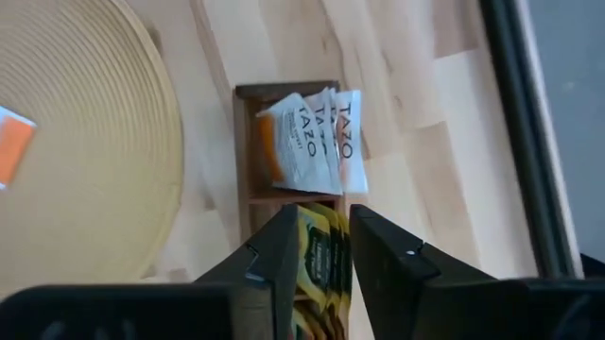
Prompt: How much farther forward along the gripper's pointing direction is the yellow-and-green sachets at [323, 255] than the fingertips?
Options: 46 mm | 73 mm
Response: 73 mm

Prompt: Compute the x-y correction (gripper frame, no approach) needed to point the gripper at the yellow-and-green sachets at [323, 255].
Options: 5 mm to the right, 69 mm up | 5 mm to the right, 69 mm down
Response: 5 mm to the right, 69 mm down

